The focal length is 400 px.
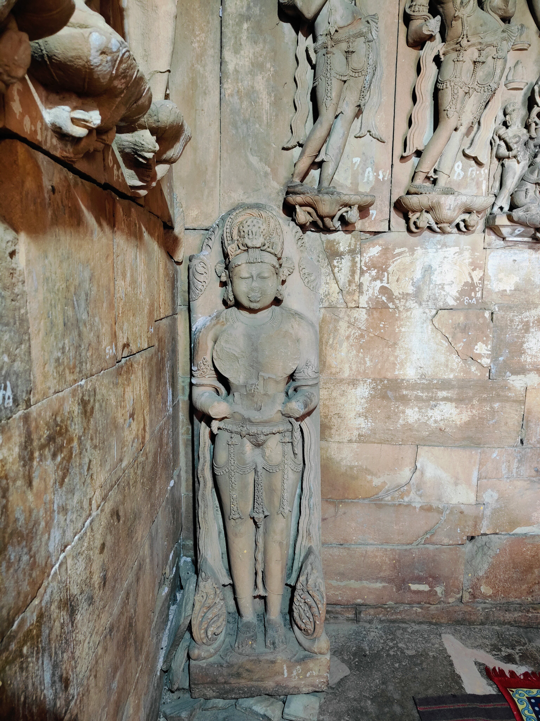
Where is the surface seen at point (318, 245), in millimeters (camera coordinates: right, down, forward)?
(380, -908, 3172)

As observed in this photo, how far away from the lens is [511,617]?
11.4 ft

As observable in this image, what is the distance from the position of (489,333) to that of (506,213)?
912mm

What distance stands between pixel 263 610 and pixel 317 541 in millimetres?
646

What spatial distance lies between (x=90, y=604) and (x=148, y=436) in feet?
3.21

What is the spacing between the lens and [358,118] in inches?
120

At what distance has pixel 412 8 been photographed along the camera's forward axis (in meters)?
2.83

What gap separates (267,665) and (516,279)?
339cm

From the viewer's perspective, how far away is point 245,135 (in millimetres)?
3061

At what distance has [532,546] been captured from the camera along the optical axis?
11.3 feet

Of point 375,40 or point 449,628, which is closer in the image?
point 375,40

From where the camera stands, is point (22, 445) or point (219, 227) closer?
point (22, 445)

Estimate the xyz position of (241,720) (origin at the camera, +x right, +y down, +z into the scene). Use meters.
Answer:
(-0.19, 2.35, 2.62)

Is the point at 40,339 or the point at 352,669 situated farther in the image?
the point at 352,669

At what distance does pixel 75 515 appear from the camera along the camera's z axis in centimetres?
153

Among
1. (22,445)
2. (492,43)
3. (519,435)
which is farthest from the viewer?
(519,435)

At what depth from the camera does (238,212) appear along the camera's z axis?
284 centimetres

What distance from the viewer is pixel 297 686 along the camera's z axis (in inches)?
109

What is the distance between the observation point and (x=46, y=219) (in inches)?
52.6

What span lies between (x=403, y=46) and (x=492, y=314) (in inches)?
83.7

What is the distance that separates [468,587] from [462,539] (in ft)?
1.50

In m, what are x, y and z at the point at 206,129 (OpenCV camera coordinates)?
(-0.48, -1.75, 3.05)

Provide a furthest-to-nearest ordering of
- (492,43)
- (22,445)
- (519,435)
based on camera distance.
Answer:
1. (519,435)
2. (492,43)
3. (22,445)
